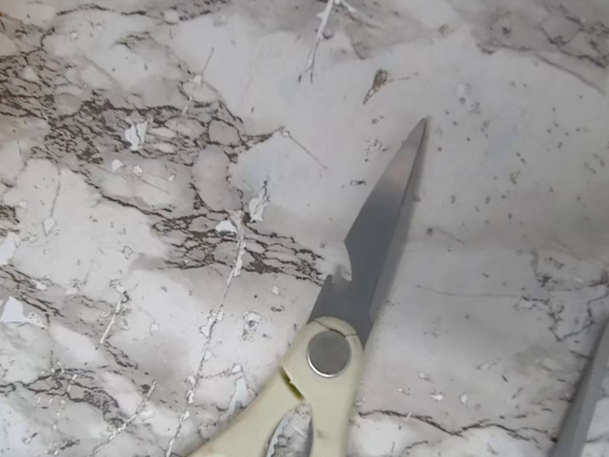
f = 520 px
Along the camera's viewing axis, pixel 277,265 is 19.3 cm out.
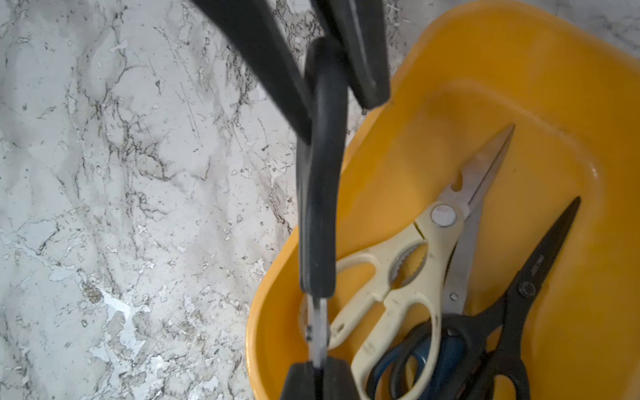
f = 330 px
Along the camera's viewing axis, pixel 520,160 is 23.5 cm out.
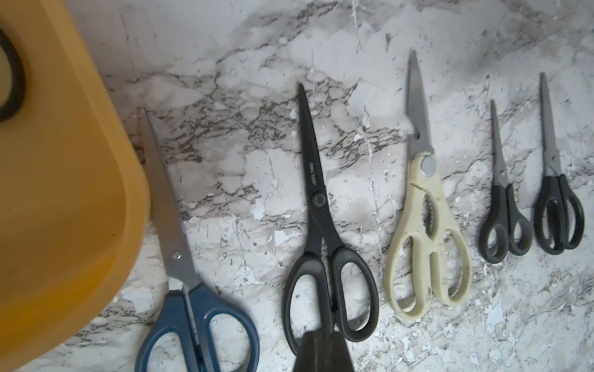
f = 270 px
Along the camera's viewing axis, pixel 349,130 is 19.8 cm out.
